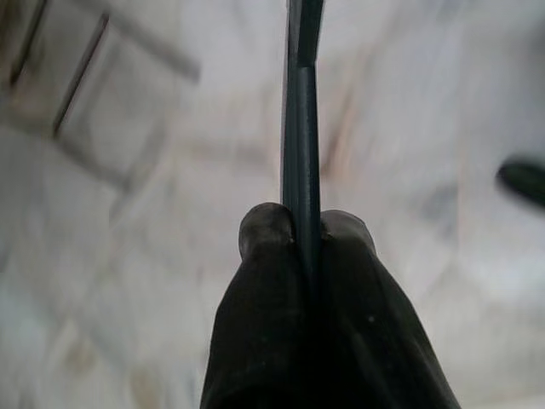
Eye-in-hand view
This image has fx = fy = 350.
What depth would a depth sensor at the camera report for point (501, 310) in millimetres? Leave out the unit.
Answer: 645
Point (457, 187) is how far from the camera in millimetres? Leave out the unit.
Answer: 653
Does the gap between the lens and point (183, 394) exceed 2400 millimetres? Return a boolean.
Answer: False
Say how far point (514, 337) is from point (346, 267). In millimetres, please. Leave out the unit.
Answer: 749
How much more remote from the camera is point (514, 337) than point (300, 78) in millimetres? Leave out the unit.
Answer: 558
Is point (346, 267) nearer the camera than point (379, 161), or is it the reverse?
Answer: point (346, 267)
